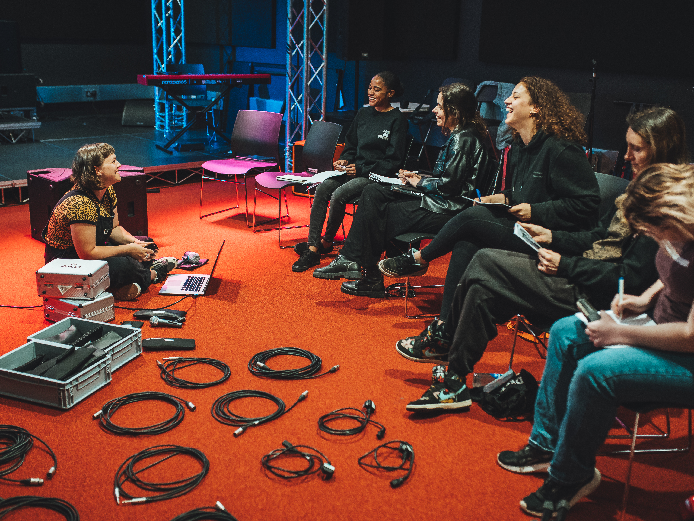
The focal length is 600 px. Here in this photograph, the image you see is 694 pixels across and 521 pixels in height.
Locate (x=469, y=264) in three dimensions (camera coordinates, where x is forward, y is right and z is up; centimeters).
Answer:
(273, 55, -2)

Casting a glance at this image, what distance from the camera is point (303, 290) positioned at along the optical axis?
3.94m

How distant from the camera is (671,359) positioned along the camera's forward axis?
1.78 m

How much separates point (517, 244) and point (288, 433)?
55.0 inches

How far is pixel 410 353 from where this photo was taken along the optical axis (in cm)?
304

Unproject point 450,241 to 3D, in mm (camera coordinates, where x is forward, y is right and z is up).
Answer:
(3123, 534, 100)

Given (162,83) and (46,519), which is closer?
(46,519)

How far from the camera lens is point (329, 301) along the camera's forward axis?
3.79 meters

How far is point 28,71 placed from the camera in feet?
32.7

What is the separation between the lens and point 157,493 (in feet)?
6.91

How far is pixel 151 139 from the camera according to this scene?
27.1ft

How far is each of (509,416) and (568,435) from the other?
0.71 metres

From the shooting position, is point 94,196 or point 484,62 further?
point 484,62

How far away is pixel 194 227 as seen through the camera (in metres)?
5.24

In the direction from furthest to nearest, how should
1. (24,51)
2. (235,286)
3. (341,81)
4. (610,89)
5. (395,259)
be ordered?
(24,51) → (341,81) → (610,89) → (235,286) → (395,259)

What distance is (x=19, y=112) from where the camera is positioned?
8813 millimetres

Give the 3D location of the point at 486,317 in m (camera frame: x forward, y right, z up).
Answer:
(2.47, 0.57, -0.23)

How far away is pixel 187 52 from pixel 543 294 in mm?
10002

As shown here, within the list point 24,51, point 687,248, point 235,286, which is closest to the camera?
point 687,248

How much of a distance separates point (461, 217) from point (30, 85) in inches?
307

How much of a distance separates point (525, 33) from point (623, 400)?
18.2 feet

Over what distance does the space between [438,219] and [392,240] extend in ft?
1.14

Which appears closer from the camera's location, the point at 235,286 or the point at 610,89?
the point at 235,286
